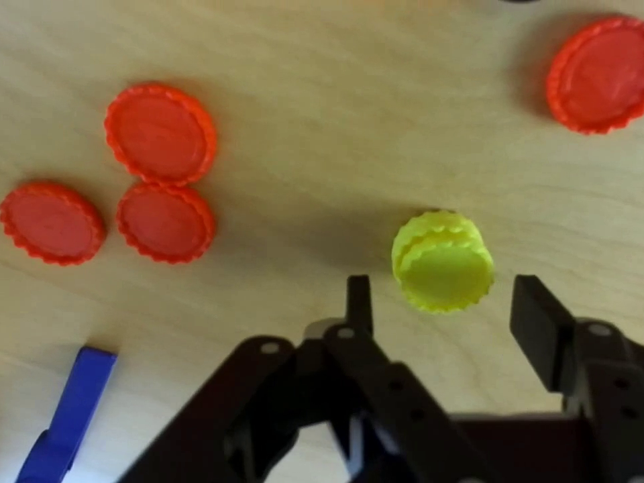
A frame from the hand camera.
Looking at pixel (406, 266) and pixel (167, 371), what sits nearer the lens is pixel (406, 266).
Between pixel (310, 210) and pixel (273, 316), the lens is nearest to pixel (310, 210).
The depth gap between pixel (122, 129) and the farther pixel (479, 372) is 0.064 m.
